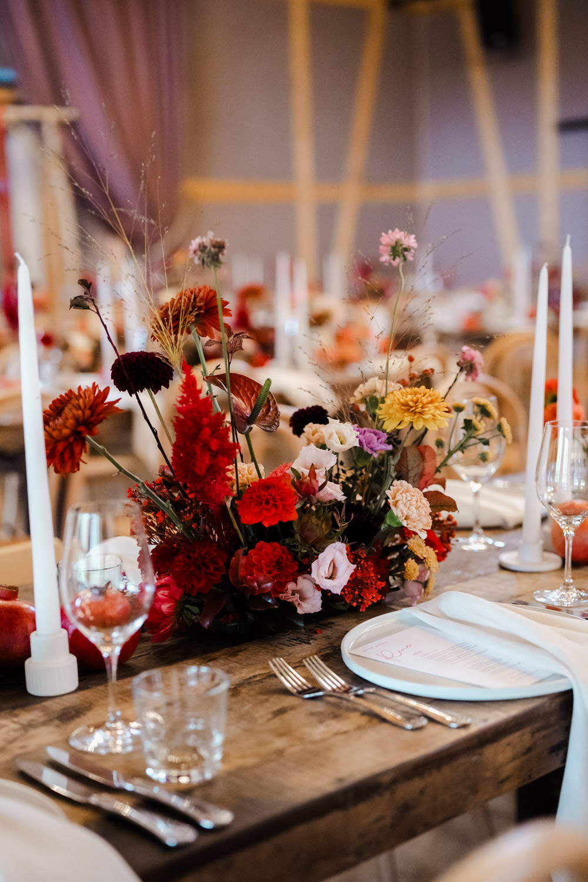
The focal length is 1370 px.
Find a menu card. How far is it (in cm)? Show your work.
Pixel: (450, 658)
Opposite edges: (354, 647), (548, 675)
Apparent span = sqrt((548 - 354)^2 + (675 - 647)^2) = 196 px
Actual span: about 19.2 cm
Distance from the camera = focal length * actual span / apparent span = 1370 * 19.2 / 196 = 134.2 cm
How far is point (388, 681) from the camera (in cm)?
128.5
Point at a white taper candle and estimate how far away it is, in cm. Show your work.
Pixel: (44, 568)
Opposite edges: (19, 257), (51, 691)
Apparent span = sqrt((51 - 19)^2 + (691 - 257)^2) = 435 px
Actual span: about 41.6 cm
Distance from the camera = focal length * actual span / apparent span = 1370 * 41.6 / 435 = 131.0 cm
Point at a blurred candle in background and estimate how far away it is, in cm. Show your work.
Pixel: (566, 341)
Opposite edges: (564, 421), (568, 236)
Apparent span = sqrt((568 - 564)^2 + (421 - 236)^2) = 185 px
Actual span: about 23.0 cm
Distance from the camera = focal length * actual span / apparent span = 1370 * 23.0 / 185 = 170.3 cm
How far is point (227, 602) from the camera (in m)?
1.439
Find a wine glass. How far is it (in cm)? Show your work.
Pixel: (107, 600)
Opposite edges: (105, 499), (109, 751)
Apparent span = sqrt((109 - 105)^2 + (751 - 499)^2) = 252 px
Actual span: about 22.2 cm
Distance from the camera = focal length * actual span / apparent span = 1370 * 22.2 / 252 = 120.7 cm
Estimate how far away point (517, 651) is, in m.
1.331
